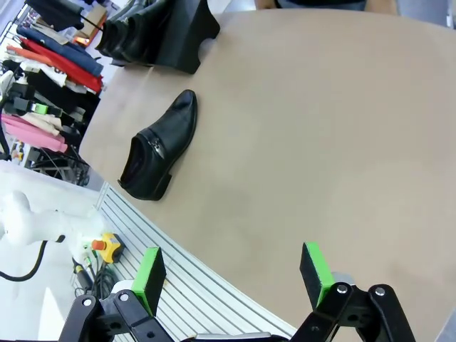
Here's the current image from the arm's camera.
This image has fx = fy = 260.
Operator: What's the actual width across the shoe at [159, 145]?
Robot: 10.5 centimetres
